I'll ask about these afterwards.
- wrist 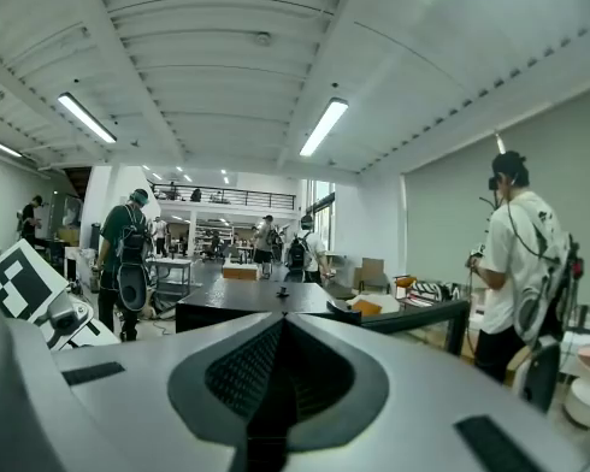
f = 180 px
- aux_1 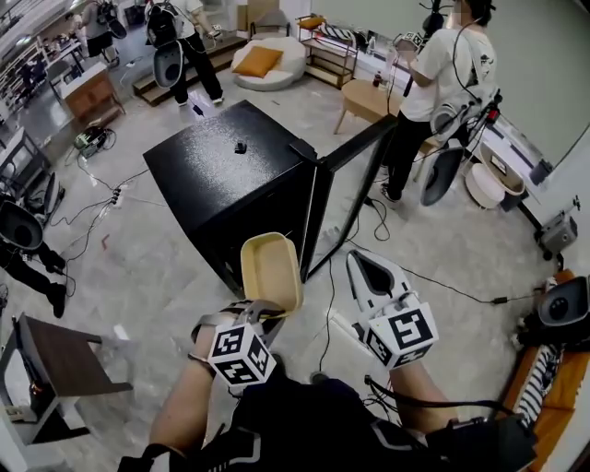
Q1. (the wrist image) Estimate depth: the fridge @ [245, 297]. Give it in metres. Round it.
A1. 0.4 meters.

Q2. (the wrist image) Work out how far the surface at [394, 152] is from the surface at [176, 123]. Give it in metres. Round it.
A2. 3.5 meters.

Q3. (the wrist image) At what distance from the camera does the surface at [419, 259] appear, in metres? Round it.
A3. 2.5 meters.

